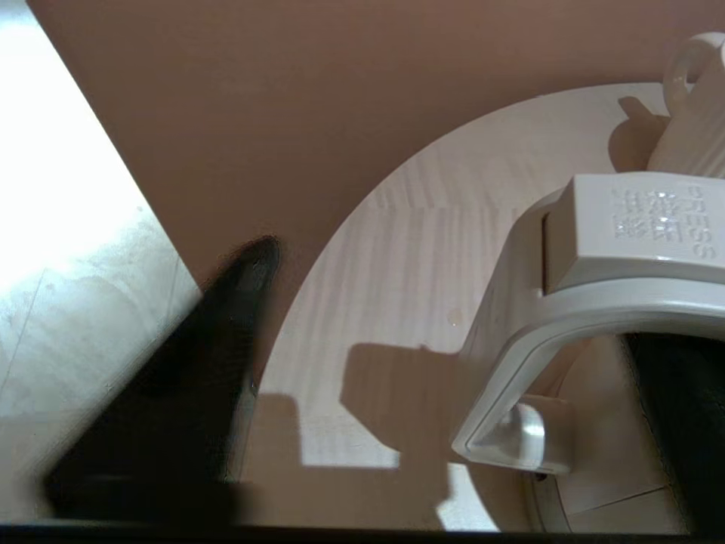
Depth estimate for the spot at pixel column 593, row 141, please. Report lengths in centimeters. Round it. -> approx. 37 centimeters
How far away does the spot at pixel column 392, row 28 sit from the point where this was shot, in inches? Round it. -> approx. 15 inches
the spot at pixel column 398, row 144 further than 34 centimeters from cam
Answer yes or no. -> yes
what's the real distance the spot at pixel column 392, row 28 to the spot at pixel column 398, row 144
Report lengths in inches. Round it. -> approx. 5 inches
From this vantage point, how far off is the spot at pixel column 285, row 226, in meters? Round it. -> approx. 0.59 meters
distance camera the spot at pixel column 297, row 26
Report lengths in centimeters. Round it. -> approx. 39 centimeters
